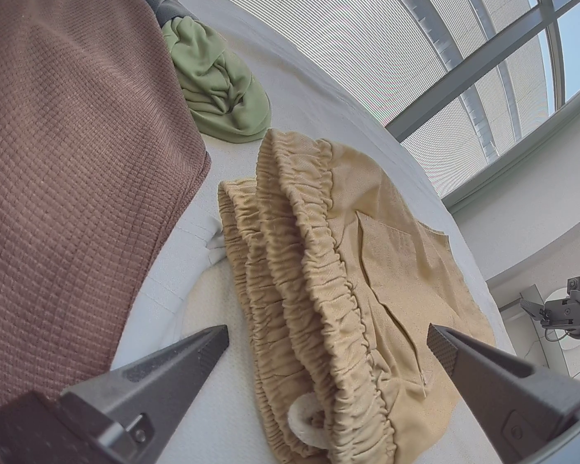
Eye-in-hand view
how far past the spot at pixel <157, 85> is the spot at pixel <232, 145>, depth-wise
5.7 centimetres
Distance of the spot at pixel <471, 342> from the lens?
5.6 centimetres
Does the spot at pixel <496, 242> appear deeper in the image than the spot at pixel <474, 129>?
Yep
Measure the spot at pixel <296, 202> to the spot at pixel <157, 85>, straight line.
11.1 centimetres
Judging from the image, how far is the spot at pixel <445, 113> from the spot at pixel <474, 129>?
35.9 centimetres
Tell me how far into the scene the spot at pixel <445, 113> sits, measured from the camera.
108.3 centimetres
please estimate depth for the spot at pixel <296, 202>
7.9 centimetres
distance from the spot at pixel <496, 242> to the spot at pixel <471, 342>?
215.7 centimetres
